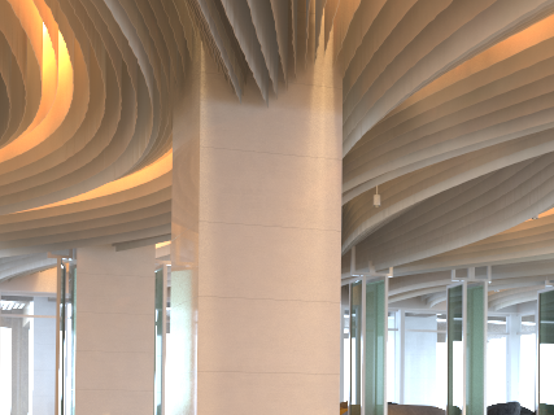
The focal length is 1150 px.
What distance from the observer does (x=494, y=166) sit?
12238mm

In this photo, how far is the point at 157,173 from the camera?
15272 millimetres

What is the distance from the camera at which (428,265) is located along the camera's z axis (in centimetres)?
2047

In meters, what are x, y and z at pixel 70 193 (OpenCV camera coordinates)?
(-2.48, -0.13, 14.55)

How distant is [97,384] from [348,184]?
23.5ft

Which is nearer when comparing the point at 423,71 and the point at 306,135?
the point at 423,71

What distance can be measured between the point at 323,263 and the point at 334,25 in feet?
6.79

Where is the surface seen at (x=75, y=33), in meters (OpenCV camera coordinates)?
(-1.55, -1.33, 9.57)

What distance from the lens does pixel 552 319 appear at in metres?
21.9

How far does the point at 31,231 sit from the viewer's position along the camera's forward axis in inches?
749

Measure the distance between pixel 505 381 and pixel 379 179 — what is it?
17.3m

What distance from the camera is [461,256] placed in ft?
64.8

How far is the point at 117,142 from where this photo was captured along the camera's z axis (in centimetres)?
1269

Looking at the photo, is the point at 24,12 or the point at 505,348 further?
the point at 505,348

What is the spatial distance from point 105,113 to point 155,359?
26.9 feet

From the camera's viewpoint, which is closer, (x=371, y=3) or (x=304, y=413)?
(x=371, y=3)

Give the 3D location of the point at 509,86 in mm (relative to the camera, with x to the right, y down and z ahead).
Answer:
(2037, -1062, 10214)

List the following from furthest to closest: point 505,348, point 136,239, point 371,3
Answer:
point 505,348
point 136,239
point 371,3

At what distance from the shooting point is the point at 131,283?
1922cm

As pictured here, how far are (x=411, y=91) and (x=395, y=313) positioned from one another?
1922cm

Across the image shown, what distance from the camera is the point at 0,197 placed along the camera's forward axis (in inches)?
620

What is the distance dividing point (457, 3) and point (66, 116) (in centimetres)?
604

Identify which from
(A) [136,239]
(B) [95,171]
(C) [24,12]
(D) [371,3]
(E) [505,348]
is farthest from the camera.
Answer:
(E) [505,348]
